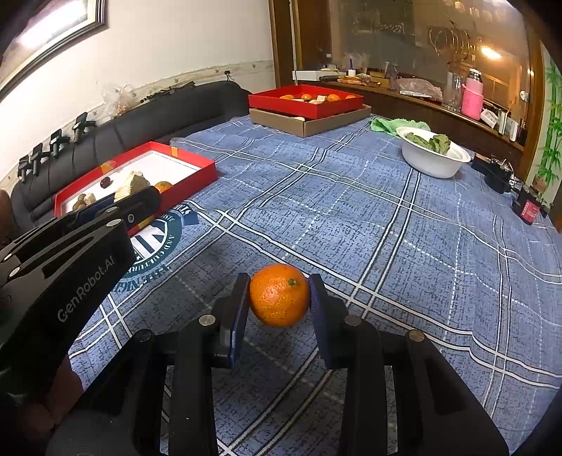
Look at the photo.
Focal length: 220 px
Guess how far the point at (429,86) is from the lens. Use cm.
The camera is 63.6 cm from the point at (429,86).
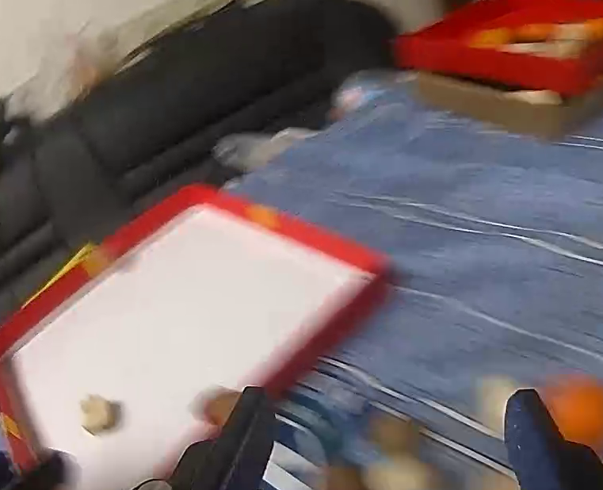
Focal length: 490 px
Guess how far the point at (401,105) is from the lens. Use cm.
The camera is 55.9 cm from the point at (401,105).
